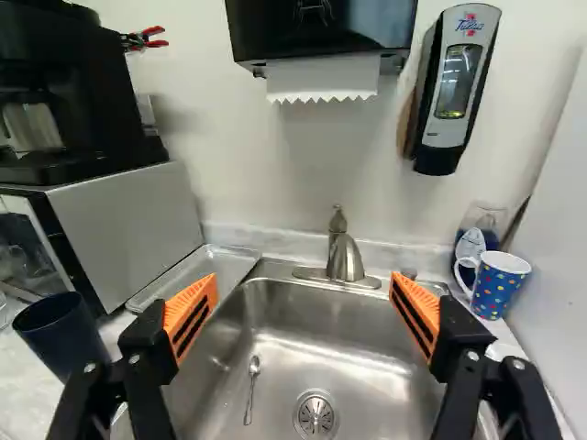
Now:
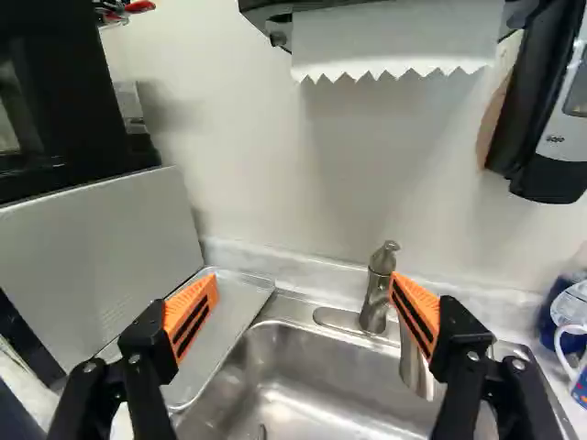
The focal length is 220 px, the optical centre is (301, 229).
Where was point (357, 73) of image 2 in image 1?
[305, 98]
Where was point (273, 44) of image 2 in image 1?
[255, 76]
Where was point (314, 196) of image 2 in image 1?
[289, 182]
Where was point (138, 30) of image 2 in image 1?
[152, 56]
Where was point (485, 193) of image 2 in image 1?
[405, 174]
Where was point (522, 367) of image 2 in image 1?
on the gripper
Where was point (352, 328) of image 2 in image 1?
[321, 277]
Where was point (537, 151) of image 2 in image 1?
[422, 143]
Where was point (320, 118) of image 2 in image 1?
[290, 123]
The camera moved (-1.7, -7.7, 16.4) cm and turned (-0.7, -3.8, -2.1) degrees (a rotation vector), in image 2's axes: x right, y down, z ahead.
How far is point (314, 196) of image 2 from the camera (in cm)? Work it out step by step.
Match in image 1: (289, 182)
Lens distortion: small
Without the rotation = (289, 182) rotated by (0.7, 3.8, 2.1) degrees = (305, 179)
Disparity in y = 179 - 196 = -17 px
Pixels from centre = 179 - 229 = -50 px
Depth = (focal length · move down - pixels from centre · move ahead) / disparity = (220 · (-7.7) - (-50) · 16.4) / (-17) = (-1694 - (-820)) / (-17) = -874 / (-17) = 51.4 cm
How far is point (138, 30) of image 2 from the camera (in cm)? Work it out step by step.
Match in image 1: (152, 56)
Lens distortion: too large to triangulate
Depth by eye ≈ 46.9 cm
